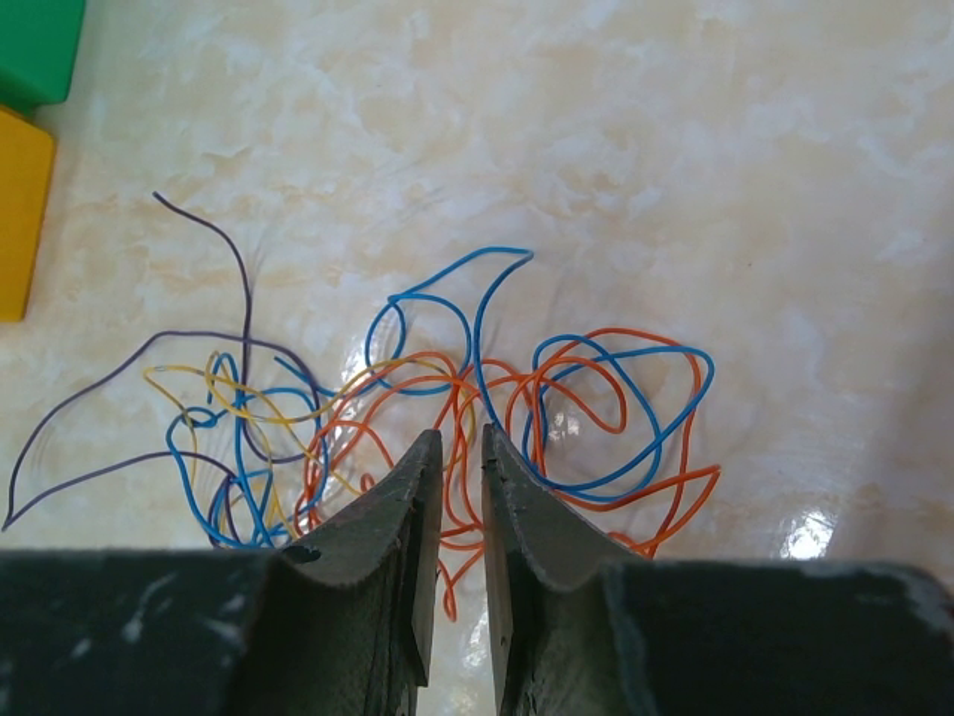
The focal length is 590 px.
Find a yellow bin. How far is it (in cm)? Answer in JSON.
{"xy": [27, 149], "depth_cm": 29.2}
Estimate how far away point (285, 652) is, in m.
0.03
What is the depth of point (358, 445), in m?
0.24
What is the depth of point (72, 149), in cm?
30.6
